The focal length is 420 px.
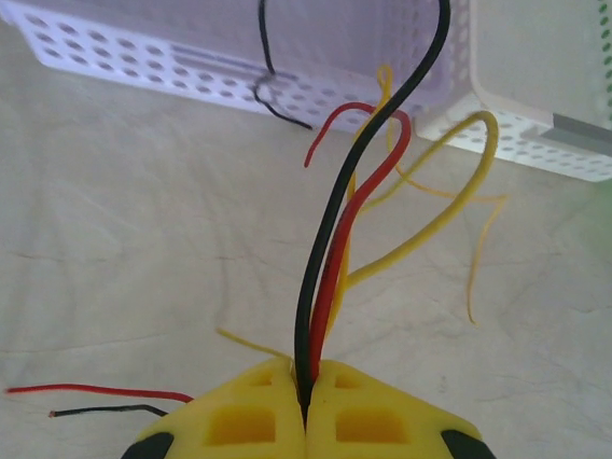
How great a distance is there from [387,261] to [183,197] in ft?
0.485

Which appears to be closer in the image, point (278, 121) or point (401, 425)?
point (401, 425)

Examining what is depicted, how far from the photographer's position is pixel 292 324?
27.9 cm

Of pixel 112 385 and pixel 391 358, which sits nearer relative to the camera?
pixel 112 385

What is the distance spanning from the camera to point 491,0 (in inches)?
15.58

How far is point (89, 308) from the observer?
0.245 metres

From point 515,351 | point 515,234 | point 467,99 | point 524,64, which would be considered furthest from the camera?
point 524,64

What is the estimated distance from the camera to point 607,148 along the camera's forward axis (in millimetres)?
293

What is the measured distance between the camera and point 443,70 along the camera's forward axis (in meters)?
0.256

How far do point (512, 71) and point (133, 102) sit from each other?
0.327 metres

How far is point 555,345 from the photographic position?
0.340 meters

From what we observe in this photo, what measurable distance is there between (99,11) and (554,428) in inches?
16.02

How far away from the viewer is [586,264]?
14.48 inches

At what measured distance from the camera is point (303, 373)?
0.083 m

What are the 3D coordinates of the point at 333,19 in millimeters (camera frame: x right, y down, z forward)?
(22, -169, 338)

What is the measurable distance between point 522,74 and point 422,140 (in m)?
0.135

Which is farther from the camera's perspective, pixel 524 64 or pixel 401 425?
pixel 524 64

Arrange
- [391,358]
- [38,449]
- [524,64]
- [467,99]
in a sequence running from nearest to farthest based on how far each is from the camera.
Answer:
1. [38,449]
2. [467,99]
3. [391,358]
4. [524,64]

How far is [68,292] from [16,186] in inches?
2.77

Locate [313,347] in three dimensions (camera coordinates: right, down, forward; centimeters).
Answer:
(0.1, 2.3, 8.3)

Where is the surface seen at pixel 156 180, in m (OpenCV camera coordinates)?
(-0.097, -0.032, 0.272)

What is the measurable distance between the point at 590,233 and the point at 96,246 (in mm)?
401

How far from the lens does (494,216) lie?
1.141 ft
